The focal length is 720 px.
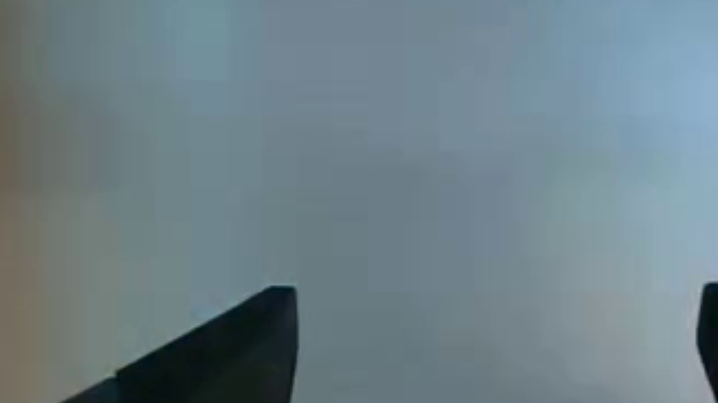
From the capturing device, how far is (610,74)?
0.230m

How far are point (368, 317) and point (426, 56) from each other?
0.090 m

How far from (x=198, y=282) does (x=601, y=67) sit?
147 millimetres

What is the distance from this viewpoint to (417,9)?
9.80 inches

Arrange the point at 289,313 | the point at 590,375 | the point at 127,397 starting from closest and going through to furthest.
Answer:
1. the point at 127,397
2. the point at 289,313
3. the point at 590,375

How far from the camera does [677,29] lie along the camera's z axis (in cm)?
23.2

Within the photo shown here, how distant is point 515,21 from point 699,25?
6.2 centimetres

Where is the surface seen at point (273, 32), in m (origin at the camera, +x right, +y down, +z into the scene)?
(-0.029, -0.059, 0.254)

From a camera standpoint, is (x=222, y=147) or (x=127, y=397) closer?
(x=127, y=397)

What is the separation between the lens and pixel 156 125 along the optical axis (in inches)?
9.76

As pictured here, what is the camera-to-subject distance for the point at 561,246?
0.699 ft

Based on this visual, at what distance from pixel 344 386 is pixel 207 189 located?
0.254 feet

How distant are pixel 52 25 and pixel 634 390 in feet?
0.759

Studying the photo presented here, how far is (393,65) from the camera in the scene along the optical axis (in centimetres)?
24.3

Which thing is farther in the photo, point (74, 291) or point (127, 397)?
point (74, 291)

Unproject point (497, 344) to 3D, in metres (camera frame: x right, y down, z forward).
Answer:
(0.041, 0.042, 0.207)

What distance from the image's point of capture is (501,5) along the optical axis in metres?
0.245

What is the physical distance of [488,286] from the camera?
8.39 inches

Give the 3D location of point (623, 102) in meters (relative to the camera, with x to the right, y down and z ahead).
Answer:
(0.087, -0.032, 0.226)

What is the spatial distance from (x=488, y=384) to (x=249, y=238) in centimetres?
8.6

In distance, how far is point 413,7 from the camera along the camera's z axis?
0.250 meters

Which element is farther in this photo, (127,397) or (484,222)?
(484,222)

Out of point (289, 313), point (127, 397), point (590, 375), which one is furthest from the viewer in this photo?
point (590, 375)
